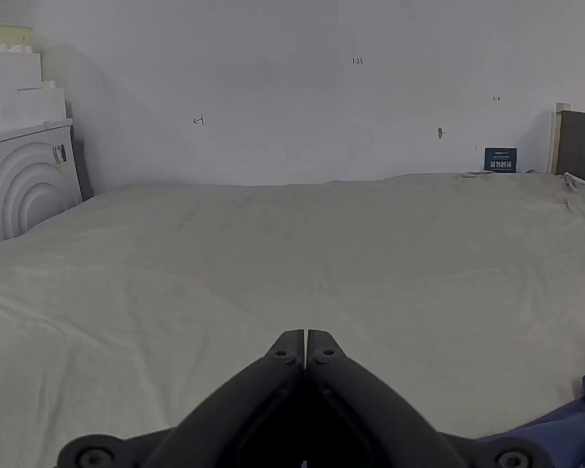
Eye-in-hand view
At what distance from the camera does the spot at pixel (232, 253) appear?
629mm
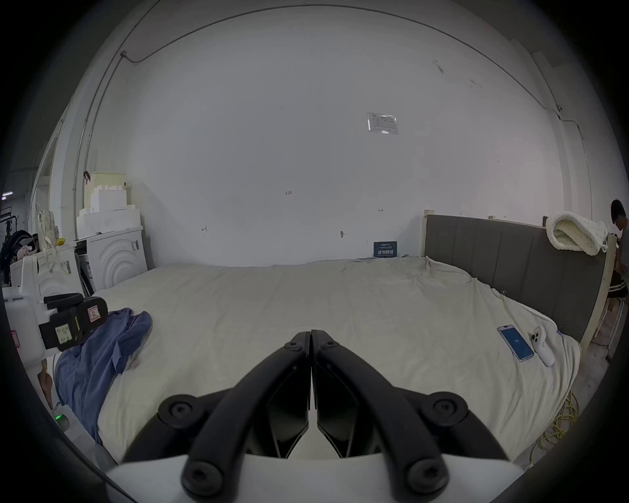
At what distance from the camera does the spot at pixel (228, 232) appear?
1210mm
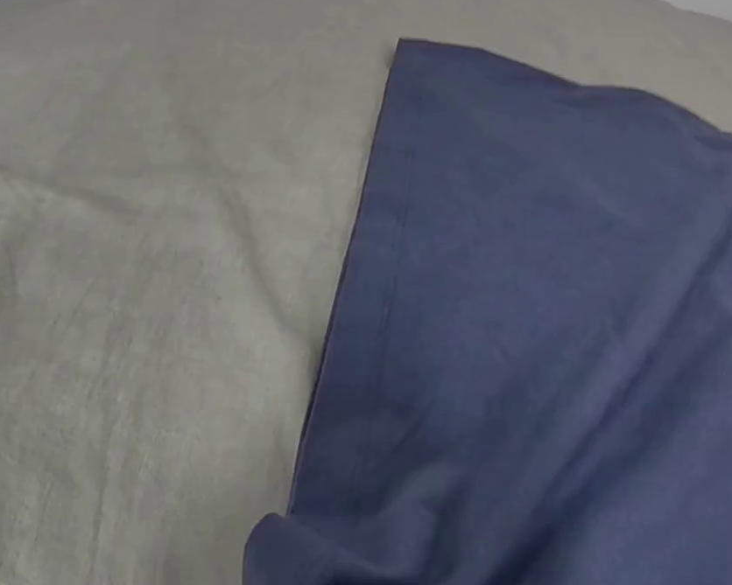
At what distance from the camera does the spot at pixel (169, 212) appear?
220mm
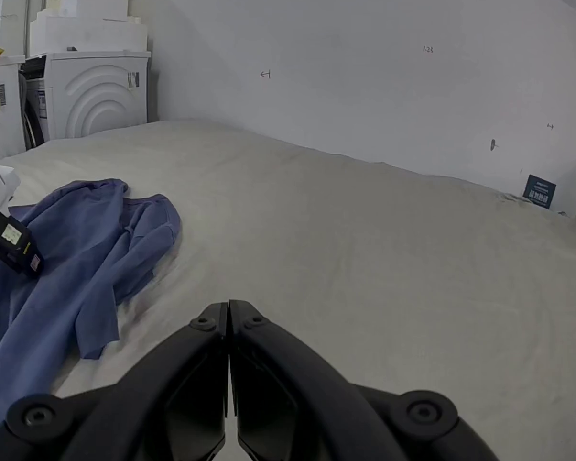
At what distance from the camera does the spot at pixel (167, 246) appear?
346mm
